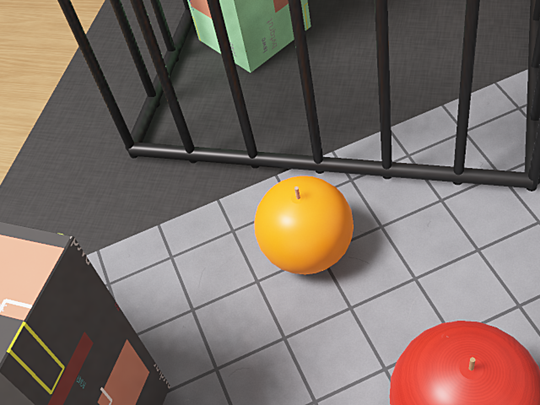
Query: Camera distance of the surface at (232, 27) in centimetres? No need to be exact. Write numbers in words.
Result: sixty centimetres
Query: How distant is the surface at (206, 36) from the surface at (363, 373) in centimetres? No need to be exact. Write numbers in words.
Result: thirty-four centimetres
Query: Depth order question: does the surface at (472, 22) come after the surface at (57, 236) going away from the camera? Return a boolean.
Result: true
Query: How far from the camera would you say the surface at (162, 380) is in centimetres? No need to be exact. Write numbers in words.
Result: forty-six centimetres
